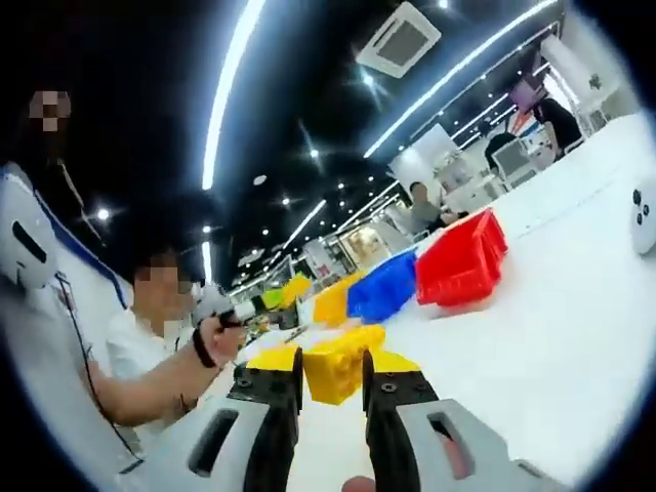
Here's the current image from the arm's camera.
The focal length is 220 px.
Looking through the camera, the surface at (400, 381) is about 0.068 m away.
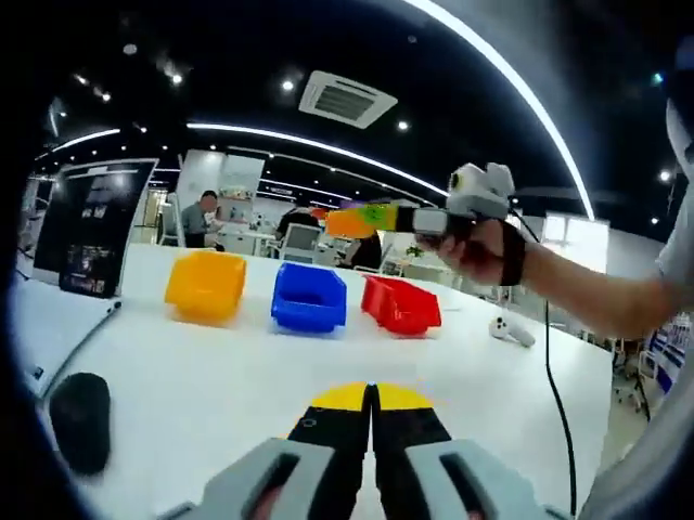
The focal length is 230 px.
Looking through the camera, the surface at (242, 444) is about 0.115 m away.
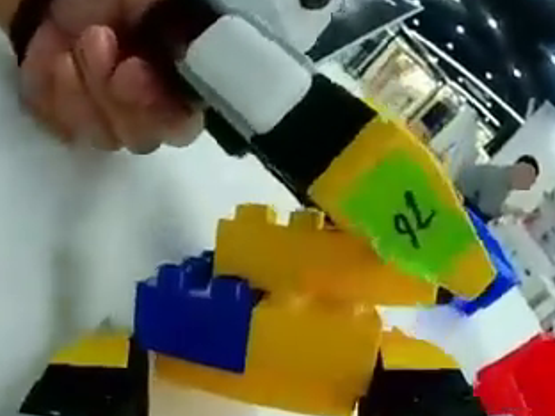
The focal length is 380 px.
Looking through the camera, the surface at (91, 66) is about 0.117 m away.
